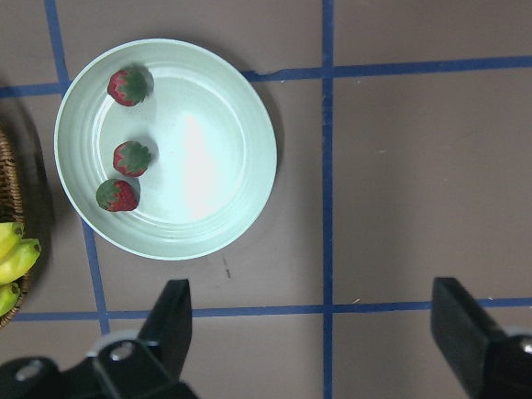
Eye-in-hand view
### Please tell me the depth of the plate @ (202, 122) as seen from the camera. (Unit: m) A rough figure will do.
Maybe 0.39 meters.

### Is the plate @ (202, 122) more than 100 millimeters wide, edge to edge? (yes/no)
yes

